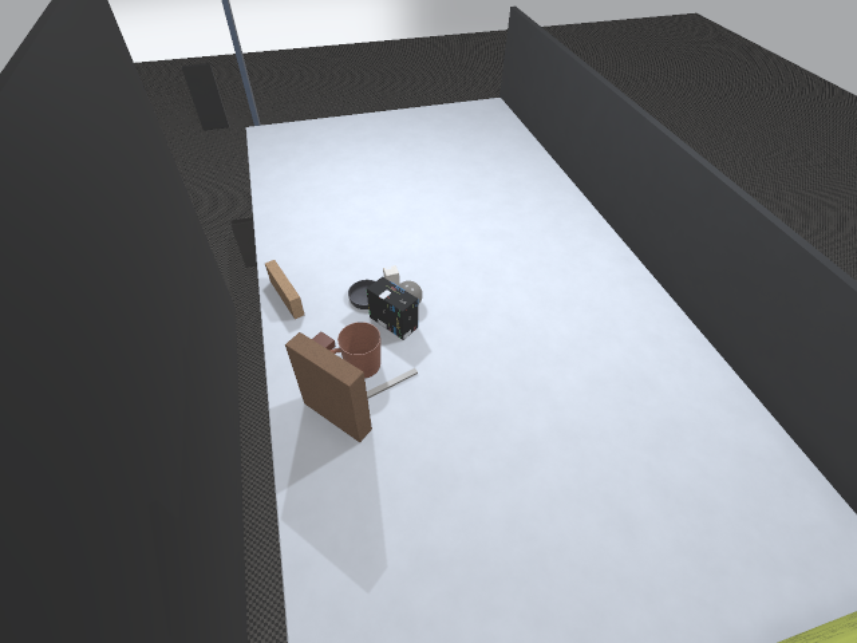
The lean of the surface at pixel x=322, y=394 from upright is 0°.
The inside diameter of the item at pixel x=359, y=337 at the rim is 3 inches.
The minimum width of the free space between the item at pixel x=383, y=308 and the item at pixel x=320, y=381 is 8 inches.
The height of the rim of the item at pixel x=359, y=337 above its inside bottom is 3 inches.
